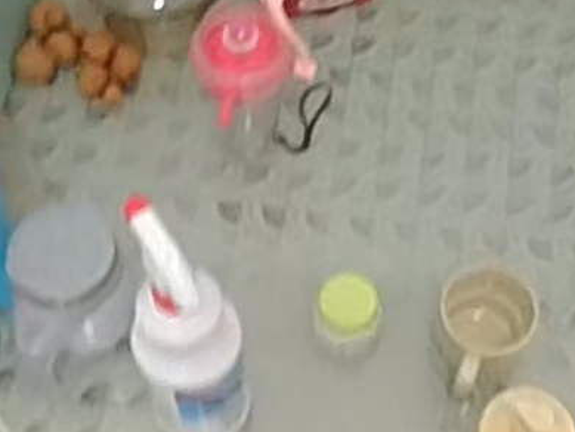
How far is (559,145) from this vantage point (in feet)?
3.578

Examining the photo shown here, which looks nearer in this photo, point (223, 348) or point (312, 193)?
point (223, 348)

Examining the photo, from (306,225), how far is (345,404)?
0.584 ft

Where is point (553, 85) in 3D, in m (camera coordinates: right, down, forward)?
(0.281, -0.138, 1.119)

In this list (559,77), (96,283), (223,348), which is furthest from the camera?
(559,77)

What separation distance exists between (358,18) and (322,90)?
0.357 feet

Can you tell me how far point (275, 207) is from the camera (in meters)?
1.049

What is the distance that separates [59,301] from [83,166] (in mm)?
220

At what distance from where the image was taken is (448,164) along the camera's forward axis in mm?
1071

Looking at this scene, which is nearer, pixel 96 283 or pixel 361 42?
pixel 96 283

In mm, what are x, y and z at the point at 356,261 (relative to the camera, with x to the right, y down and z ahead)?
(67, 43, 1018)

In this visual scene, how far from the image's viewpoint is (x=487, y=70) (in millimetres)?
1131

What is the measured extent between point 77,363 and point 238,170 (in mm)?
251

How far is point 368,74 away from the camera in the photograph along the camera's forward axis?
3.688 feet

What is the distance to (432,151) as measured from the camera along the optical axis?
42.46 inches

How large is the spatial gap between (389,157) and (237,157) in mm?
154

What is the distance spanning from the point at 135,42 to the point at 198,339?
0.441m

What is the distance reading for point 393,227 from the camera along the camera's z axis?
1032 mm

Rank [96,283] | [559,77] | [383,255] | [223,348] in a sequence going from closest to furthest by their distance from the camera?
1. [223,348]
2. [96,283]
3. [383,255]
4. [559,77]

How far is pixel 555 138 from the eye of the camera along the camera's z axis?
1094 millimetres

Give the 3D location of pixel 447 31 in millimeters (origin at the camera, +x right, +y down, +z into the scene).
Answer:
(173, -198, 1153)

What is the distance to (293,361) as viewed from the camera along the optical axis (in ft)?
3.293

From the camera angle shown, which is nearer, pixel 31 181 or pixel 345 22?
pixel 31 181
